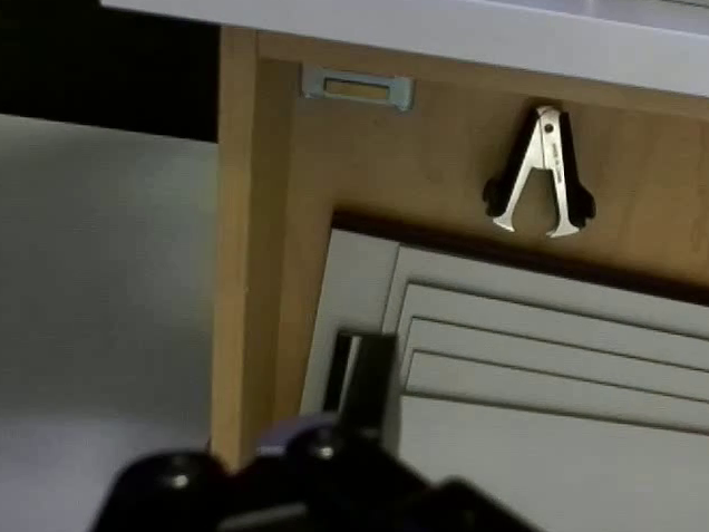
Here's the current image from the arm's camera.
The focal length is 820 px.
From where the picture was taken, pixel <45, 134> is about 102 centimeters away.
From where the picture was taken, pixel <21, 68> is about 113 centimeters away.
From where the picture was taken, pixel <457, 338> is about 39 centimeters away.
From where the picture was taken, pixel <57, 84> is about 113 centimeters away.
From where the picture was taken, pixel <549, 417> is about 40 centimeters away.
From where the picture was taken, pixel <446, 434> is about 41 centimeters away.
